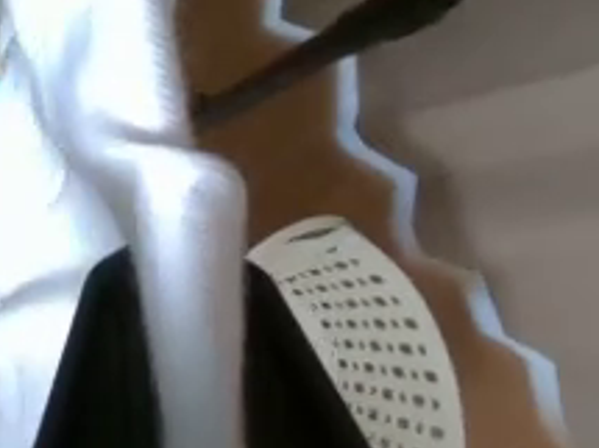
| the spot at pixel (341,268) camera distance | 1.09 metres. |
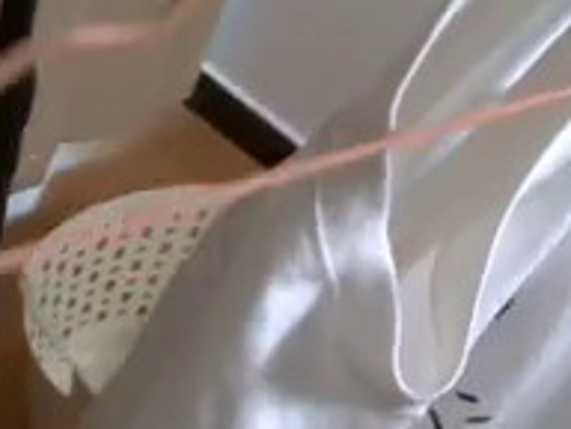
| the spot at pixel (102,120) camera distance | 1.64 metres. |
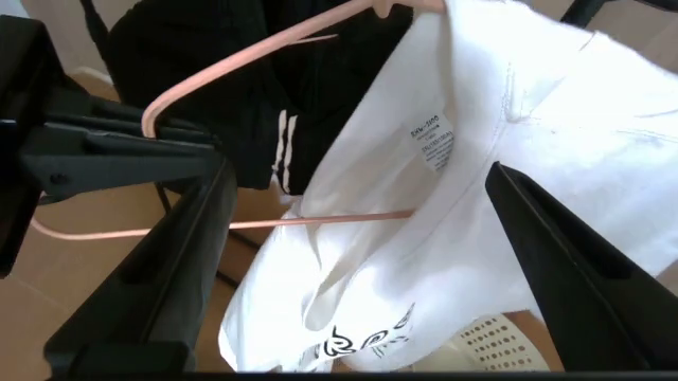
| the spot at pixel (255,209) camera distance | 1.42 metres. |
